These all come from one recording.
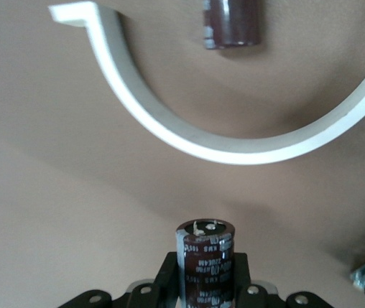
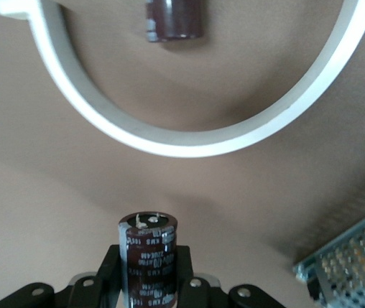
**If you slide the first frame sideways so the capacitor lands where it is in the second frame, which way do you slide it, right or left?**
left

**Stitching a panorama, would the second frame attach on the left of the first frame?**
no

